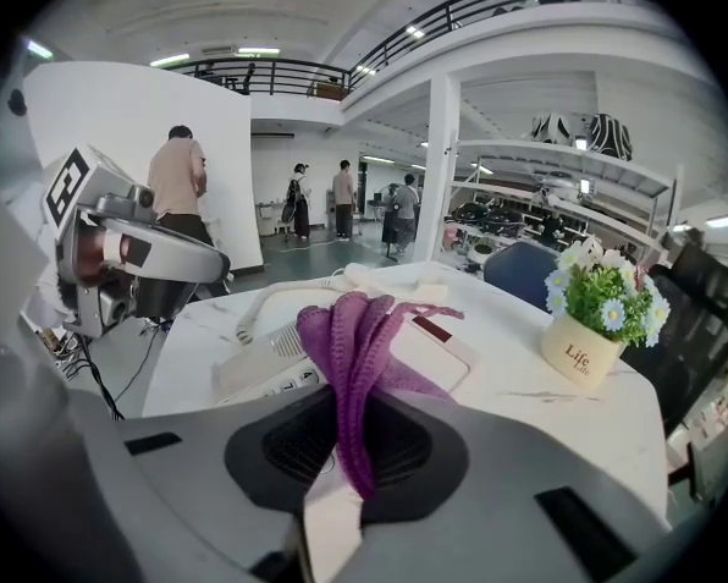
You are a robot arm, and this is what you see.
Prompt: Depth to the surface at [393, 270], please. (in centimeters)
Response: 48.7 centimeters

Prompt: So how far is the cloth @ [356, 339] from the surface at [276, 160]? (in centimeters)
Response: 505.3 centimeters

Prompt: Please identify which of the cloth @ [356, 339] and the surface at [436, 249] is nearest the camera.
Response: the cloth @ [356, 339]

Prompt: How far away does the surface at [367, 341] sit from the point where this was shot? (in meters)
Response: 0.096 meters

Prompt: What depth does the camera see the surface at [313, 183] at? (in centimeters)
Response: 429.0 centimeters

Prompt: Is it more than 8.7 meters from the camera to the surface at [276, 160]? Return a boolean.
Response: false

